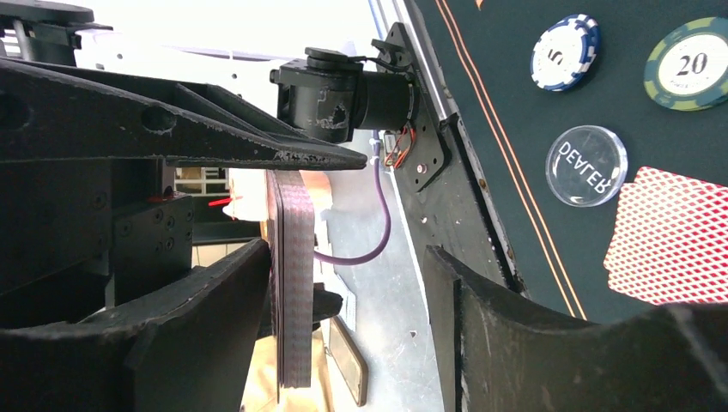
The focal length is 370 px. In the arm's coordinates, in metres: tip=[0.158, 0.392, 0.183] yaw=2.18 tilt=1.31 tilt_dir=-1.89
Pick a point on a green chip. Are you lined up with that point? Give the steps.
Green chip: pixel (686, 68)
Spot straight below the gripper: (345, 248)
Error right in the image ≈ 0.042 m
Error up in the image ≈ 0.081 m
Image right, in the arm's axes = (cos(yaw), sin(yaw)) = (cos(2.18), sin(2.18)) = (-0.572, 0.820)
Image up, in the arm's axes = (-sin(yaw), cos(yaw)) = (-0.820, -0.572)
Move = error right * image right + error up * image up = 0.042 * (-0.572, 0.820) + 0.081 * (-0.820, -0.572) = (-0.090, -0.012) m
New position = tip + move = (0.158, 0.392) + (-0.090, -0.012) = (0.068, 0.380) m
Length of the move = sqrt((-0.090)^2 + (-0.012)^2) = 0.091 m
Lined up (within 0.02 m)? 0.091 >= 0.02, so no
